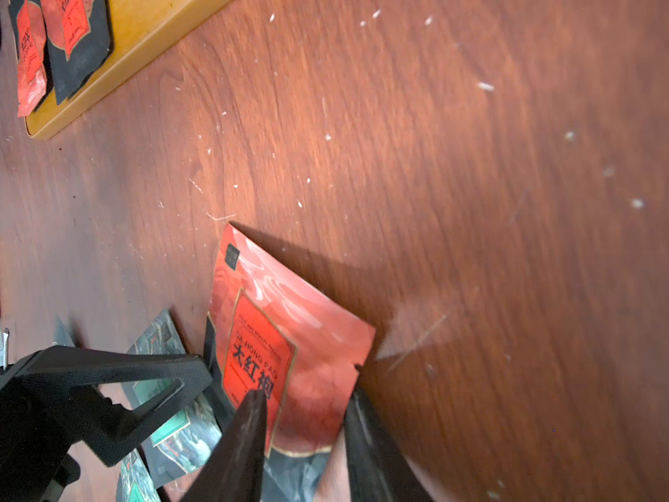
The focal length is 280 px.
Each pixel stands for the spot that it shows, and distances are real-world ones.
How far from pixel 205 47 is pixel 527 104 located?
12.0 centimetres

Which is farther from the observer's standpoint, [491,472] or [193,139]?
[193,139]

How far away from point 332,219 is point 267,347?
0.169ft

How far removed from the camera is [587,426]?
0.226 feet

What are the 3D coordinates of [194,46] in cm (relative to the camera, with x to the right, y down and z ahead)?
(-6.2, -8.4, 11.7)

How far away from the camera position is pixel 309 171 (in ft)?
0.315

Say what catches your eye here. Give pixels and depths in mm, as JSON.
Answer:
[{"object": "red tea bag", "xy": [288, 331], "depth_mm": 100}]

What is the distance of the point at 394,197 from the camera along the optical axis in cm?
8.3

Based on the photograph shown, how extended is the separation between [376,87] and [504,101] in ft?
0.107

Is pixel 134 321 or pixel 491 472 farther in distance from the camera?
pixel 134 321

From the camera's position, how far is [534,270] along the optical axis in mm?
70

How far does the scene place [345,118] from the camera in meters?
0.088

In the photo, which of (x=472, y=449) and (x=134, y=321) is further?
(x=134, y=321)

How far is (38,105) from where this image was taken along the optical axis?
20.1 centimetres

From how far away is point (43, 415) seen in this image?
0.393ft

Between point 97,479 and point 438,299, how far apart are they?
349 millimetres

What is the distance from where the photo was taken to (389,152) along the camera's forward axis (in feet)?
0.271

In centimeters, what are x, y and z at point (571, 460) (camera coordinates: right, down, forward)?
(5.4, 4.5, 7.1)
